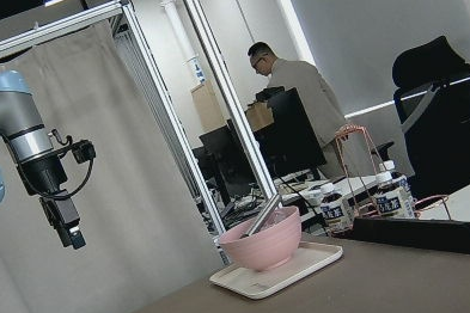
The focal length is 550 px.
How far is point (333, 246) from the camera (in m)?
1.145
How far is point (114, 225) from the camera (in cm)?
197.0
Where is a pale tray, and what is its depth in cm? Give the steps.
Pixel: (255, 284)
Edges: (227, 287), (342, 250)
Size in the image = √((342 − 227)² + (287 − 250)²) = 121 px
Physical size ≈ 26.2 cm
Depth = focal length × physical size ÷ size in the image = 550 × 26.2 ÷ 121 = 119.1 cm
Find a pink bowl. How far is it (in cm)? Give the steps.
Pixel: (273, 245)
Edges: (229, 256), (300, 228)
Size in the image = √((300 − 229)² + (256 − 228)²) = 76 px
Physical size ≈ 16.7 cm
Depth = focal length × physical size ÷ size in the image = 550 × 16.7 ÷ 76 = 120.9 cm
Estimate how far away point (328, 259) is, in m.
1.084
